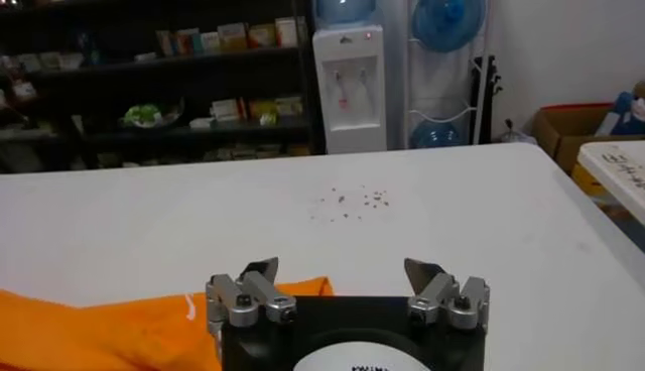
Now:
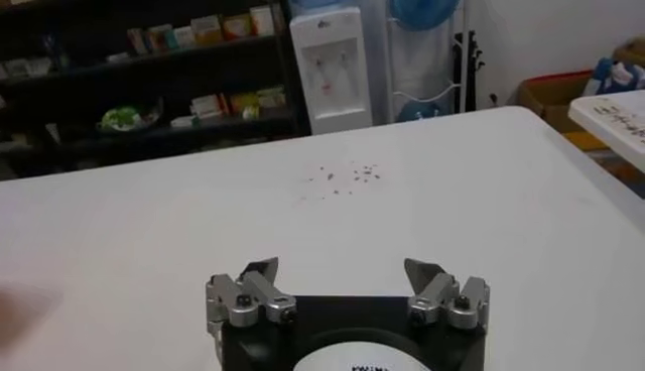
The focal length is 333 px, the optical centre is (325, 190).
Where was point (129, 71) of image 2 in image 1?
[154, 70]
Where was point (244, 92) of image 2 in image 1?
[263, 98]
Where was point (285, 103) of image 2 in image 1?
[302, 112]
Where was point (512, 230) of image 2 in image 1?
[512, 270]
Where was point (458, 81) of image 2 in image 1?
[474, 104]
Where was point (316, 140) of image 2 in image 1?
[331, 160]
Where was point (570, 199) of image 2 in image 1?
[572, 244]
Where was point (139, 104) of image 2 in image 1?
[161, 103]
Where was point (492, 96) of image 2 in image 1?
[508, 121]
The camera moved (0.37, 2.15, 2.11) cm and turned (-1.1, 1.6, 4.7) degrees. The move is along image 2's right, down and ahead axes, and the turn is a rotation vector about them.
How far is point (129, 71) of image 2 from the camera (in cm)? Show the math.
Match in image 1: (154, 70)
Lens distortion: small
With the camera's turn undone = (154, 70) rotated by (1.1, -1.6, -4.7) degrees = (131, 76)
Shift in y = 76 - 71 = 5 px, too small to triangulate
Depth by eye ≈ 186.0 cm
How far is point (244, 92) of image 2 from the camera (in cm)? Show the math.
Match in image 1: (263, 98)
Lens distortion: small
With the camera's turn undone = (263, 98) rotated by (1.1, -1.6, -4.7) degrees = (245, 96)
Shift in y = 96 - 92 = 4 px, too small to triangulate
Depth by eye ≈ 189.2 cm
